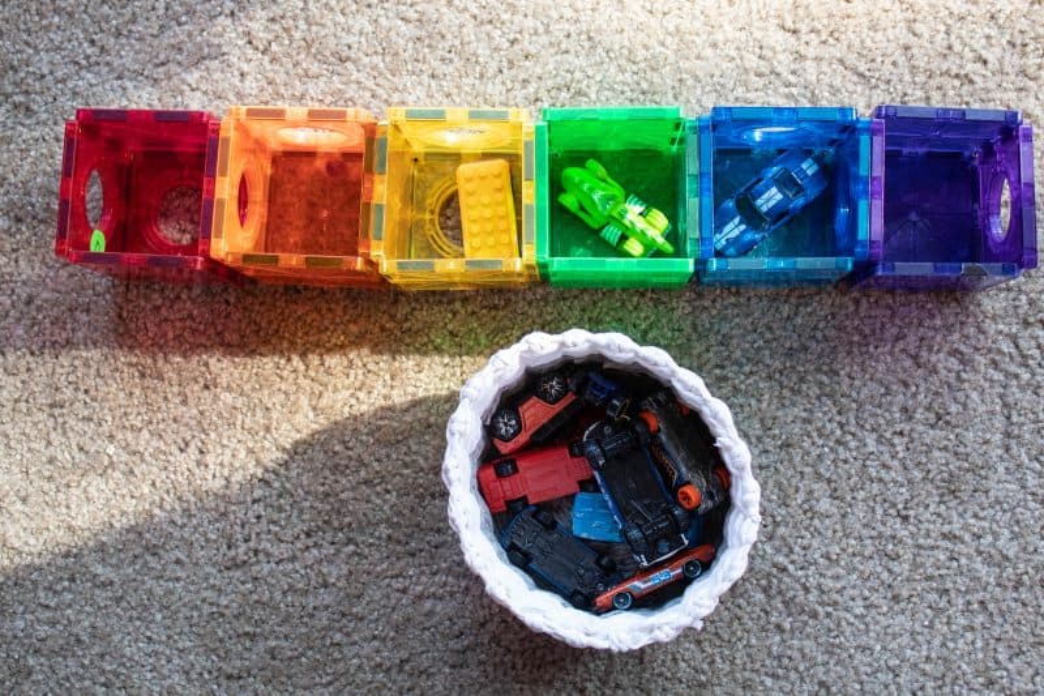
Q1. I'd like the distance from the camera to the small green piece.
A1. 67.5 centimetres.

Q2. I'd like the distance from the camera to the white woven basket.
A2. 61.3 centimetres.

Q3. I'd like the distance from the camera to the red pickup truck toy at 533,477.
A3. 65.0 centimetres.

